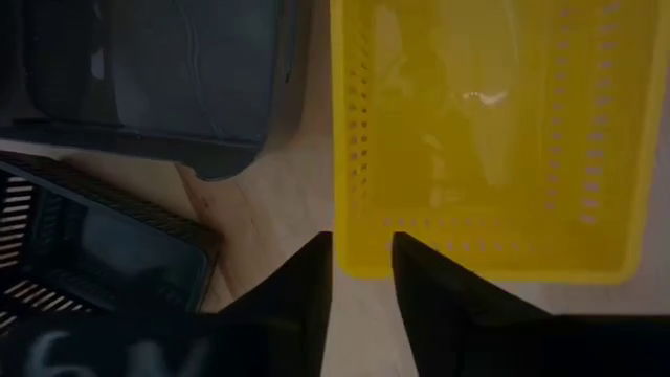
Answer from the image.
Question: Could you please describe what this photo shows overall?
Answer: The photo looks down on a light wooden-looking surface holding an empty yellow plastic basket and two dark containers, one of them with slatted sides. The black fingers of a gripper reach in from the bottom edge. The scene is rather dimly lit.

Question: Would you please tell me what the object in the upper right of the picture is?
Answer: A yellow plastic basket

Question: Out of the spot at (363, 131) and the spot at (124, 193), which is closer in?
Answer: The spot at (363, 131)

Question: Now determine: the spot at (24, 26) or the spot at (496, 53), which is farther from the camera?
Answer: The spot at (24, 26)

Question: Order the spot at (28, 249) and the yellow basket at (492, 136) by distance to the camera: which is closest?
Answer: The yellow basket at (492, 136)

